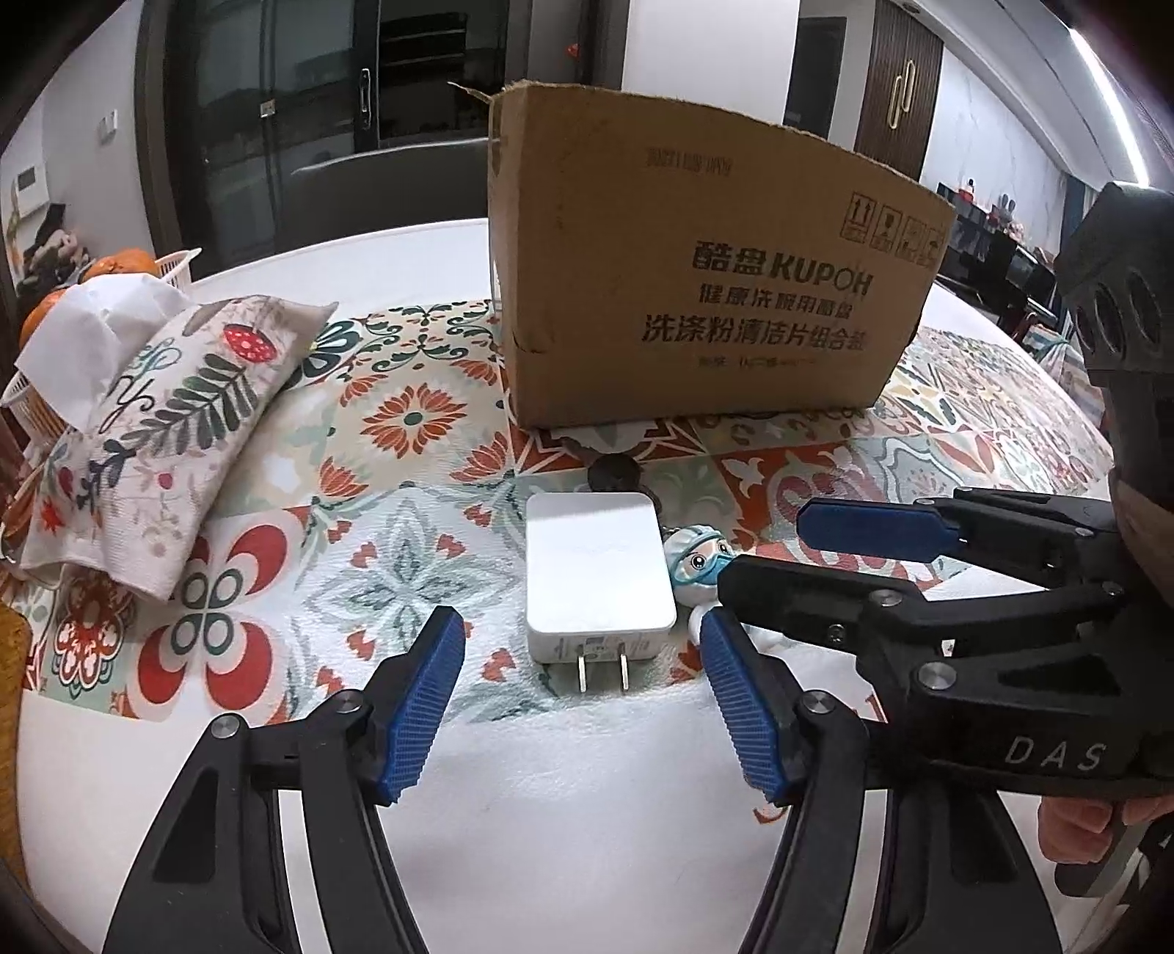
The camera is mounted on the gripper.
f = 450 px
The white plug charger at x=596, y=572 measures 43 mm across.
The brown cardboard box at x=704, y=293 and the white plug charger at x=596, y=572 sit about 119 mm from each other.
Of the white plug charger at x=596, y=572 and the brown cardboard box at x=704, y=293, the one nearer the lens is the white plug charger.
